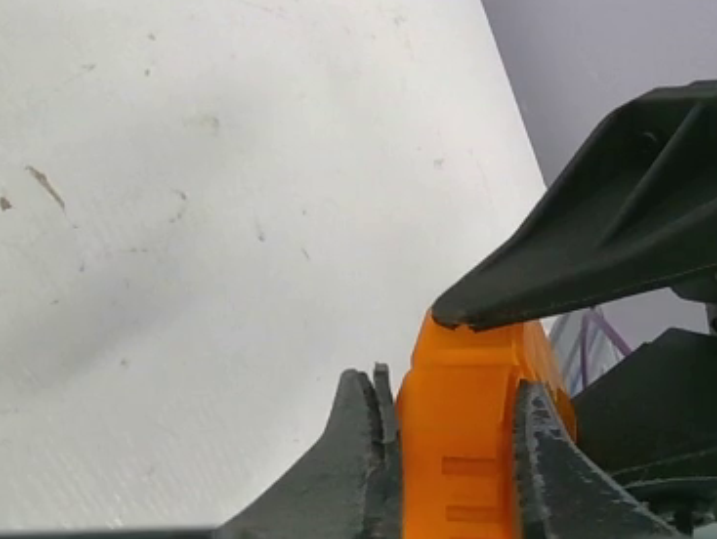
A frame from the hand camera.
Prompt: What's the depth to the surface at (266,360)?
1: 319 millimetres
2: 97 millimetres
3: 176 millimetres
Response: 1

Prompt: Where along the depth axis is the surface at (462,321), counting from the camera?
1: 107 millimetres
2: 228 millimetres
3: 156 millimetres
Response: 3

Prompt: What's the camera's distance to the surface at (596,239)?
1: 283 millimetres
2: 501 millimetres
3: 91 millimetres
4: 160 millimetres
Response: 4

